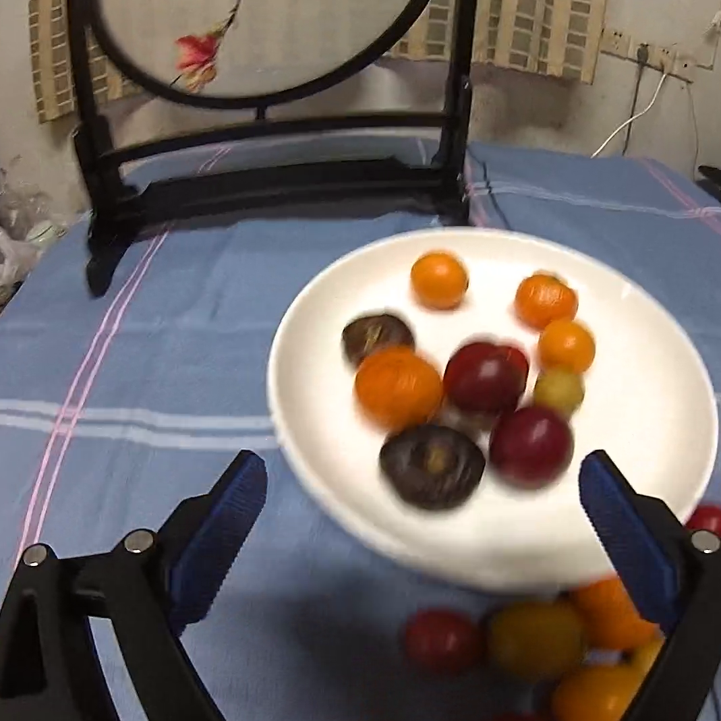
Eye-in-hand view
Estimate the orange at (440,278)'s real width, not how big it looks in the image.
1.5 inches

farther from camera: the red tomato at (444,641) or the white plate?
The white plate

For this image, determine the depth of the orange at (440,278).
10.5 inches

